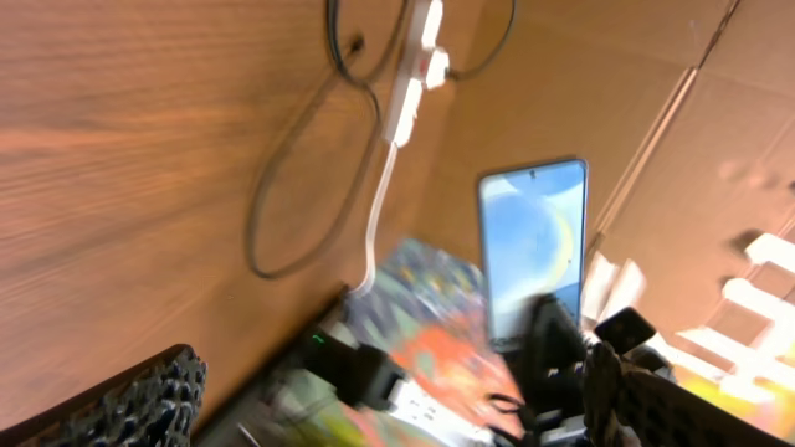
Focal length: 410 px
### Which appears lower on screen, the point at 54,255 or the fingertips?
the fingertips

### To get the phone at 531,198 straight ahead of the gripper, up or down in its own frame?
down

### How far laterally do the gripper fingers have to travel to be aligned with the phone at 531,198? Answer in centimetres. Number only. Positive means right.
+9.0

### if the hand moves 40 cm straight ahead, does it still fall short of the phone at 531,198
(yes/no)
no

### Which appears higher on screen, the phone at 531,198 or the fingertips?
the phone at 531,198

